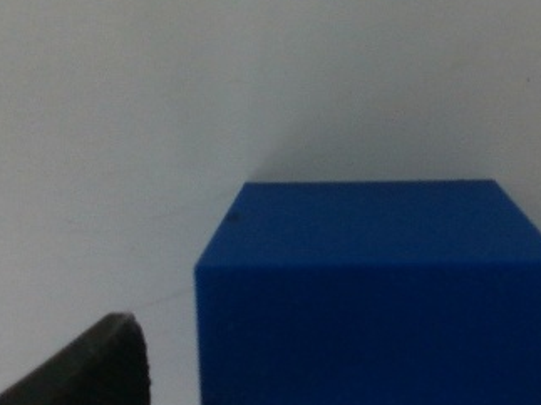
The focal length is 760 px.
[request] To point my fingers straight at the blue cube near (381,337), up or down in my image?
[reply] up
